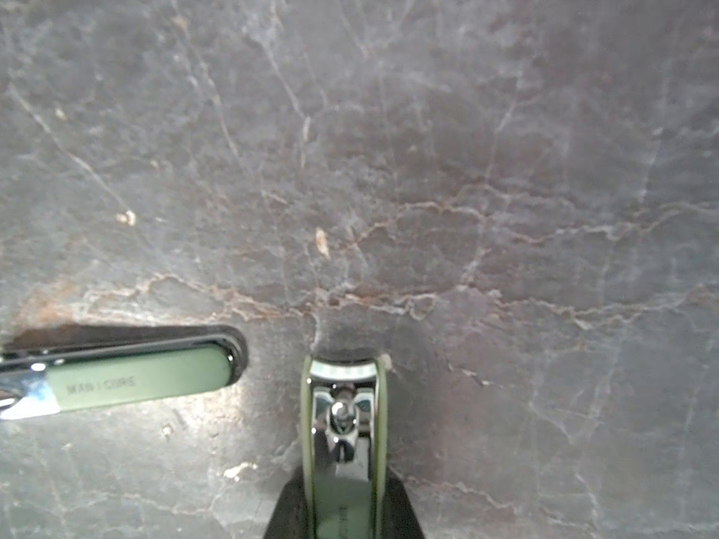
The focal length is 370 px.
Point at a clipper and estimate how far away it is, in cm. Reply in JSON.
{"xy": [345, 390], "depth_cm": 8.3}
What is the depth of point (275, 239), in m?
0.081
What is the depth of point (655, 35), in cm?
7.2
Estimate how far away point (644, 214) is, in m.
0.081
